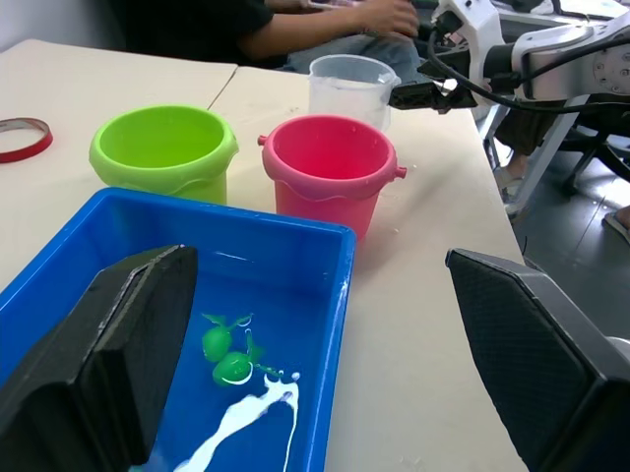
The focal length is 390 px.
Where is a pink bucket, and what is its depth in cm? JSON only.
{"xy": [329, 162], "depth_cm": 38.1}
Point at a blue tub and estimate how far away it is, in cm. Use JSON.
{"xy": [281, 269], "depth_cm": 28.5}
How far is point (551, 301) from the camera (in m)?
0.067
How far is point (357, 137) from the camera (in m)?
0.362
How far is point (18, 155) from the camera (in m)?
0.452
